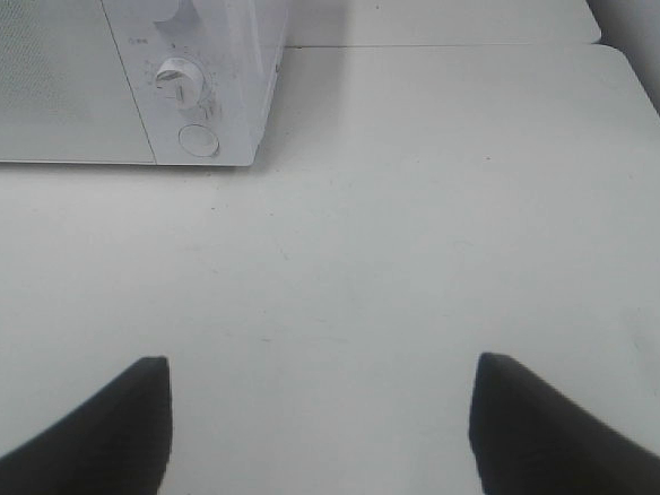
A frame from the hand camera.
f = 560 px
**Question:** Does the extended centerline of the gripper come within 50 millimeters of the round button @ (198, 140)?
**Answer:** No

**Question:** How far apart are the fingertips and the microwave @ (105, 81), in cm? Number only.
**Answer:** 43.0

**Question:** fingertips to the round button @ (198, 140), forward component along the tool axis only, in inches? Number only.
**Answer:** 16.2

